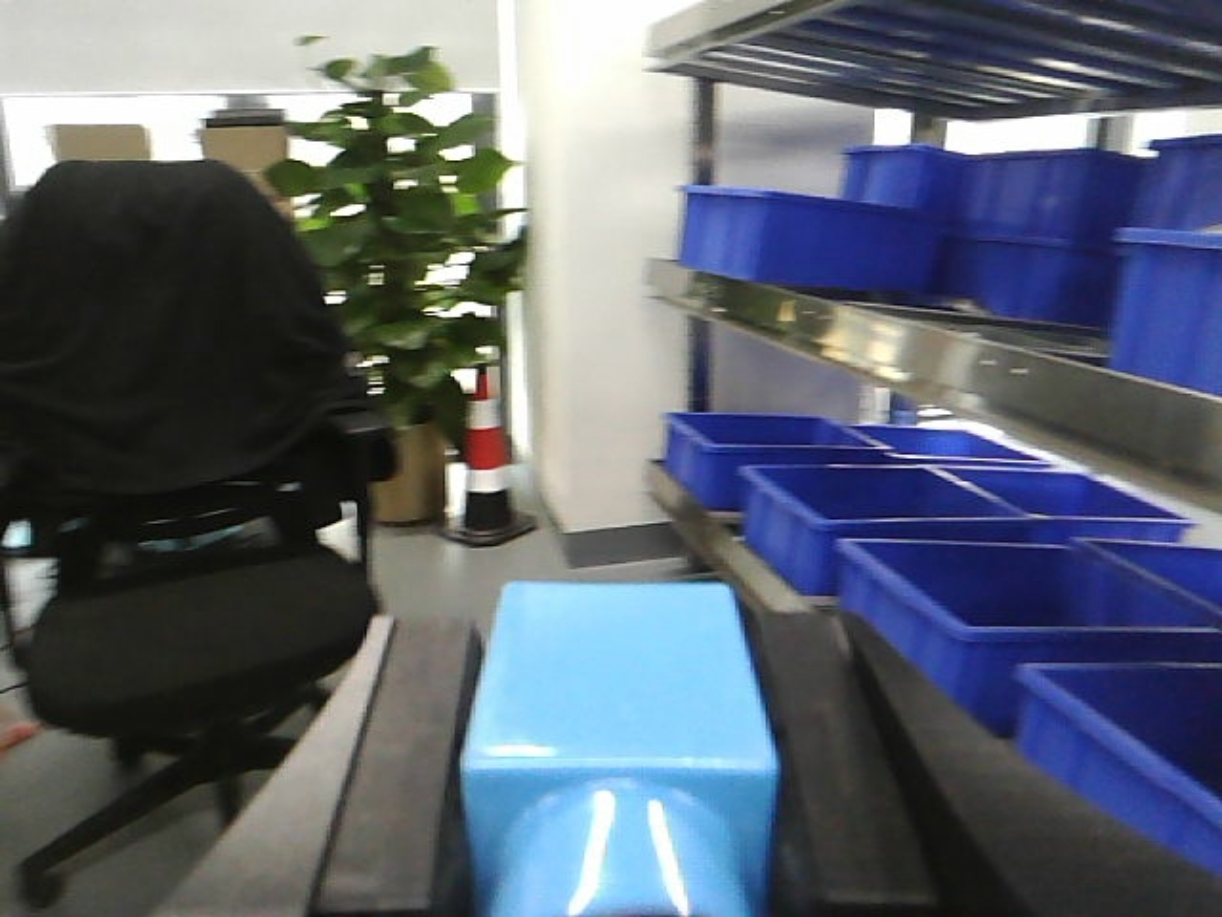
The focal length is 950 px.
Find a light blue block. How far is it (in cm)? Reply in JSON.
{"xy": [621, 755], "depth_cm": 8.3}
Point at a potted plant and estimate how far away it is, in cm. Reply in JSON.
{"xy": [401, 220], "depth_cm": 253.2}
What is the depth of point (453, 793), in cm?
8.3
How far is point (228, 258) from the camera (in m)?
1.740
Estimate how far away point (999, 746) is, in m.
0.084
